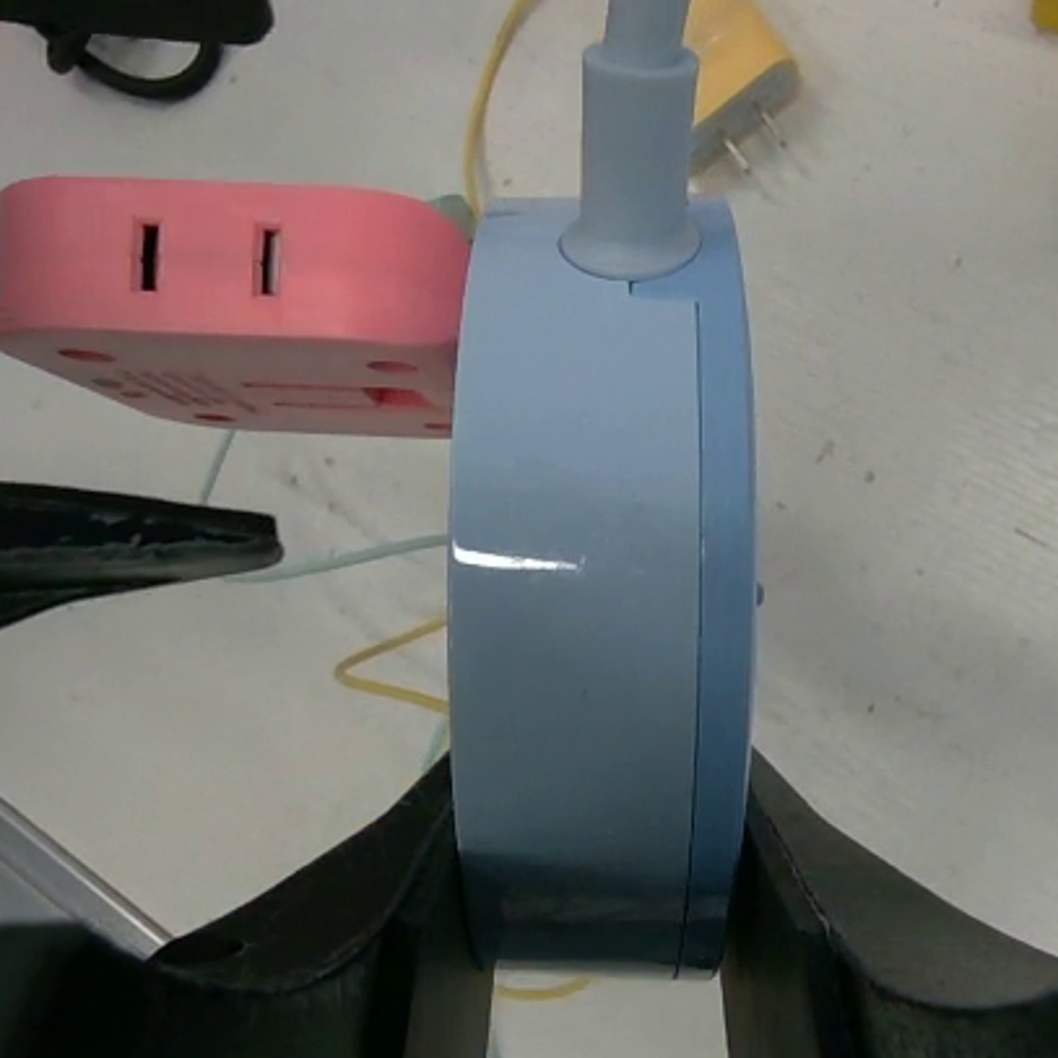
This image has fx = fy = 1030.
If y increases upward from the bottom of the image, is the y of the round blue socket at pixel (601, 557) minus the y of the pink plug negative or positive?
Negative

Tapping the round blue socket on its right side as the camera sees it: will that move the round blue socket away from the pink plug?
No

To widen the gap between the pink plug and the round blue socket by nudging only the round blue socket, which side of the round blue socket do you touch, left or right, in the camera's view?
Left

After rotating the image 180 degrees, would the pink plug be shown lower than the round blue socket?
Yes

